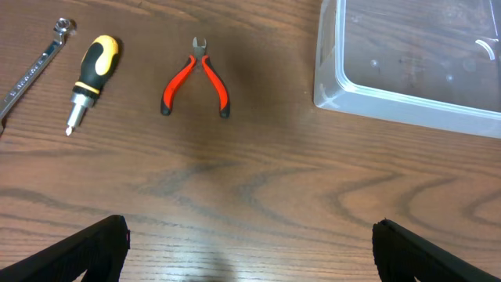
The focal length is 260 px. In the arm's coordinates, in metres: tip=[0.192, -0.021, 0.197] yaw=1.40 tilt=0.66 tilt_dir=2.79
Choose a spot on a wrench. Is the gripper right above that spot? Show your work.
Wrench: pixel (63, 27)
Where the gripper would land: (225, 203)
Error right in the image ≈ -0.198 m
Error up in the image ≈ 0.200 m
Image right, in the arm's axes = (cos(yaw), sin(yaw)) = (cos(1.40), sin(1.40)) = (0.170, 0.985)
Image up, in the arm's axes = (-sin(yaw), cos(yaw)) = (-0.985, 0.170)
Move = error right × image right + error up × image up = -0.198 × (0.170, 0.985) + 0.200 × (-0.985, 0.170) = (-0.231, -0.161) m
Goal = tip + move = (0.192, -0.021) + (-0.231, -0.161) = (-0.039, -0.182) m
Distance to move = √((-0.231)² + (-0.161)²) = 0.282 m
Lined up (within 0.02 m)? 0.282 ≥ 0.02, so no
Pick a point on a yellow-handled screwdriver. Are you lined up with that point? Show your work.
Yellow-handled screwdriver: pixel (99, 59)
Where the gripper would land: (225, 203)
Error right in the image ≈ -0.145 m
Error up in the image ≈ 0.155 m
Image right, in the arm's axes = (cos(yaw), sin(yaw)) = (cos(1.40), sin(1.40)) = (0.170, 0.985)
Image up, in the arm's axes = (-sin(yaw), cos(yaw)) = (-0.985, 0.170)
Move = error right × image right + error up × image up = -0.145 × (0.170, 0.985) + 0.155 × (-0.985, 0.170) = (-0.177, -0.116) m
Goal = tip + move = (0.192, -0.021) + (-0.177, -0.116) = (0.015, -0.137) m
Distance to move = √((-0.177)² + (-0.116)²) = 0.212 m
Lined up (within 0.02 m)? 0.212 ≥ 0.02, so no
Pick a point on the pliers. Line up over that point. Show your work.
Pliers: pixel (178, 81)
Where the gripper would land: (225, 203)
Error right in the image ≈ -0.062 m
Error up in the image ≈ 0.143 m
Image right, in the arm's axes = (cos(yaw), sin(yaw)) = (cos(1.40), sin(1.40)) = (0.170, 0.985)
Image up, in the arm's axes = (-sin(yaw), cos(yaw)) = (-0.985, 0.170)
Move = error right × image right + error up × image up = -0.062 × (0.170, 0.985) + 0.143 × (-0.985, 0.170) = (-0.151, -0.037) m
Goal = tip + move = (0.192, -0.021) + (-0.151, -0.037) = (0.041, -0.058) m
Distance to move = √((-0.151)² + (-0.037)²) = 0.155 m
Lined up to begin with (within 0.02 m)? 0.155 ≥ 0.02, so no
